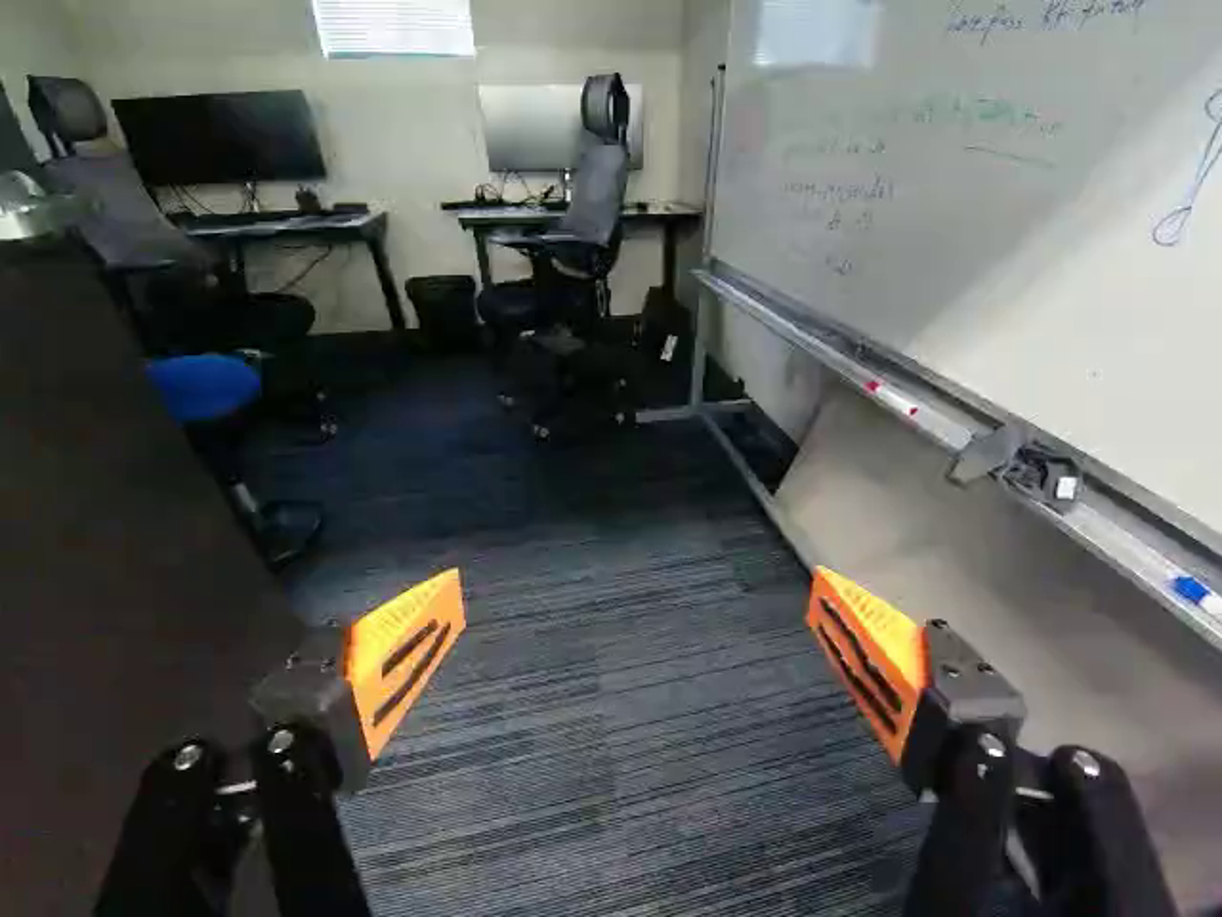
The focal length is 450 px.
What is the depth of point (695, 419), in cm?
211.0
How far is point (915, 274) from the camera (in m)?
0.79
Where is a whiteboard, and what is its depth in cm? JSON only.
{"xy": [978, 182], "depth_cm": 65.2}
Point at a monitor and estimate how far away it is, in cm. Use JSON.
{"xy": [231, 138], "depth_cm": 207.1}
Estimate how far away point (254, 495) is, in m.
1.64
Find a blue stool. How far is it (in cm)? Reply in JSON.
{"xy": [205, 390], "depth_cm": 106.7}
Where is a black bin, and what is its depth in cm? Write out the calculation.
Location: (443, 300)
Opposite edges: (439, 275), (446, 351)
Size in the image = √((446 - 439)² + (351 - 275)²) = 76 px
Real size ≈ 42.8 cm
Depth = focal length × real size / size in the image = 450 × 42.8 / 76 = 253.4 cm
